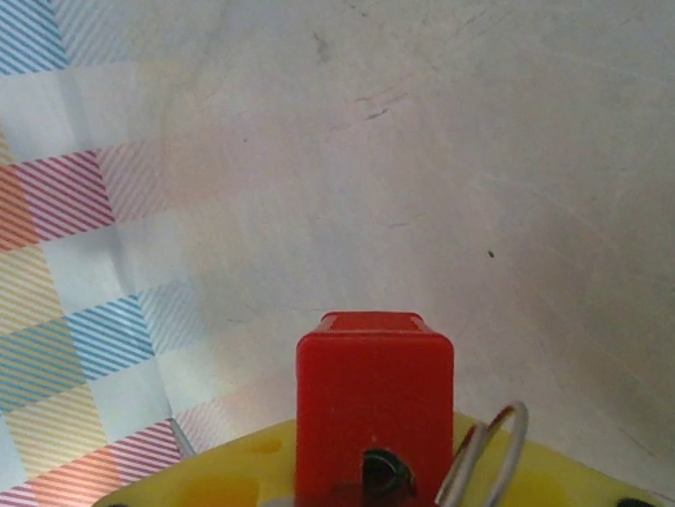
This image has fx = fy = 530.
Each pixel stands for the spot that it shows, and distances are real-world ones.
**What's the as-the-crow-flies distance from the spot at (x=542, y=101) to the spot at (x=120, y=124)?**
Roughly 37.0 cm in a straight line.

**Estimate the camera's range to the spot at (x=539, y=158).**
Its depth is about 8.9 cm.

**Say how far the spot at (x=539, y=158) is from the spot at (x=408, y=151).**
Around 3.6 cm.

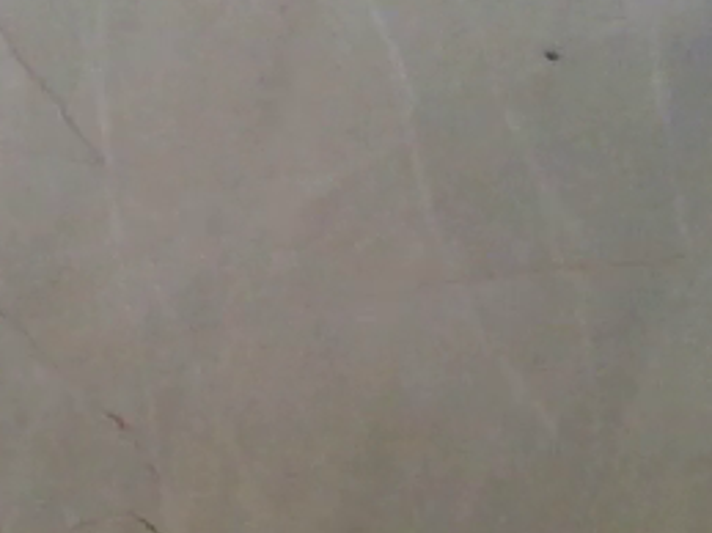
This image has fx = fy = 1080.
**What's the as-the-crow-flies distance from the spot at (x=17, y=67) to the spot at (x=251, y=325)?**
Roughly 3.0 cm in a straight line.

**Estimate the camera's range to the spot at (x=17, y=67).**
Its depth is about 9.3 cm.

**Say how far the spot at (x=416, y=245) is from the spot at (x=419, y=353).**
Around 0.9 cm.

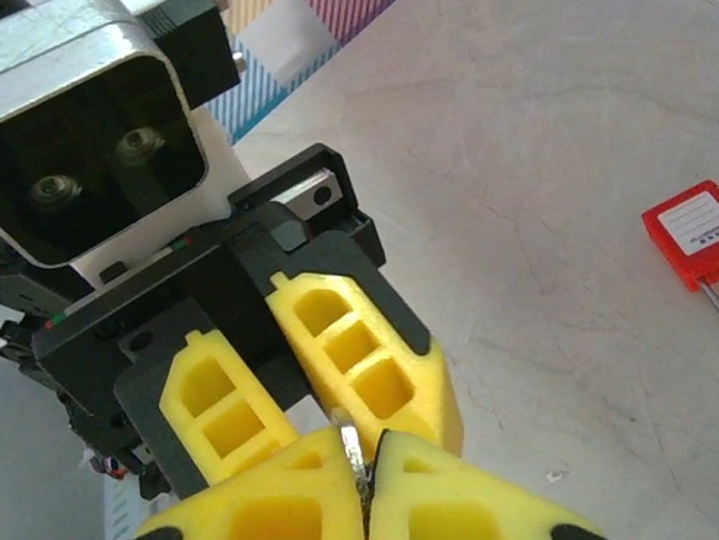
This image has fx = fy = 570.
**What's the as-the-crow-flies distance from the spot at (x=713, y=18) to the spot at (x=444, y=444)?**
Roughly 39.1 cm in a straight line.

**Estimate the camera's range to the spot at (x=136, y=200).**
Its depth is about 11.9 cm.

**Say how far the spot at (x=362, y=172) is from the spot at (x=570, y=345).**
Around 25.2 cm.

